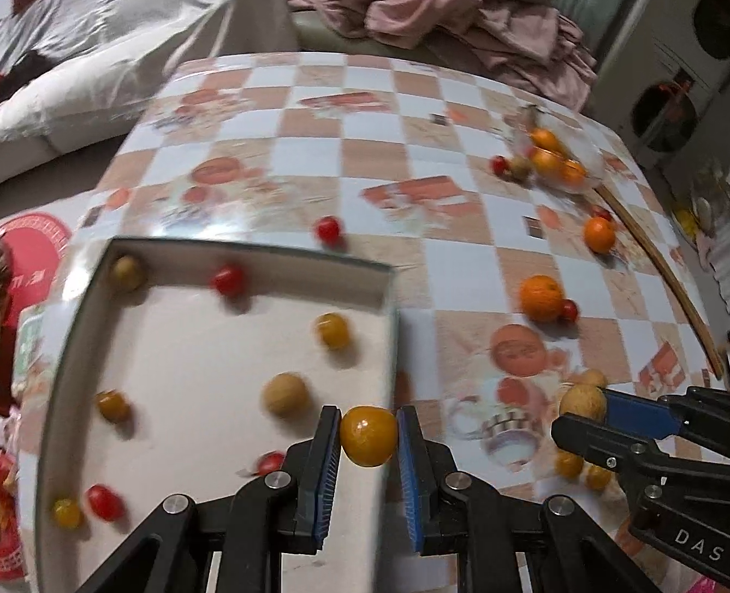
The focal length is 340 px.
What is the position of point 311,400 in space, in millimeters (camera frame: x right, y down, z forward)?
(-32, 61, 190)

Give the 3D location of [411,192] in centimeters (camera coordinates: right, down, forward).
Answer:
(4.1, -9.3, 28.7)

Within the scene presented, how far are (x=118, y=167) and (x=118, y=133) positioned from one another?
0.96m

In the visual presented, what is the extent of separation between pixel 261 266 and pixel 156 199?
5.68 inches

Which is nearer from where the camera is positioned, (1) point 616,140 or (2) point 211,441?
(2) point 211,441

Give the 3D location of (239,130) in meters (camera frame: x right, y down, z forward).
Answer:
(-0.131, -0.178, 0.309)

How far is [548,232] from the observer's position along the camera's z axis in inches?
11.55

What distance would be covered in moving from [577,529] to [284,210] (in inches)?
10.52

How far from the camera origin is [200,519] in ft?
0.20

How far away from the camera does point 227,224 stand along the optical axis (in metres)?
0.25

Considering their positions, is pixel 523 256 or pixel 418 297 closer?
pixel 418 297

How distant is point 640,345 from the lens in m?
0.25

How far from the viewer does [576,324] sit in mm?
247

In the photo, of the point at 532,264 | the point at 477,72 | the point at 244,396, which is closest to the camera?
the point at 244,396

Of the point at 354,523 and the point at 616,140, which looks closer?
the point at 354,523

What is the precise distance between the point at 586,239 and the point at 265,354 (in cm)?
31.9

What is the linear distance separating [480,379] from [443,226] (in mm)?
130

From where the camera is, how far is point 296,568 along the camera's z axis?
0.454ft

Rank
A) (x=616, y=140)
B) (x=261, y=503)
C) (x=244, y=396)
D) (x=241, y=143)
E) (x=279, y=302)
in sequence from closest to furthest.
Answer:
1. (x=261, y=503)
2. (x=244, y=396)
3. (x=279, y=302)
4. (x=241, y=143)
5. (x=616, y=140)

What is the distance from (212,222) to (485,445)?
0.26 meters

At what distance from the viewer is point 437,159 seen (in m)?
0.32

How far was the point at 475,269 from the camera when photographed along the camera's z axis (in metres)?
0.26

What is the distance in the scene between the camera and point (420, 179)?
0.30 m
